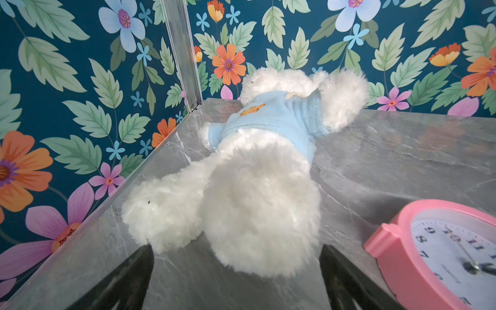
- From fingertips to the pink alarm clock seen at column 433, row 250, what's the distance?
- Approximately 0.157m.
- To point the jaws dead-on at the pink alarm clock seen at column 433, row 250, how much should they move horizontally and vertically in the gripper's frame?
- Right 0.151m, down 0.034m.
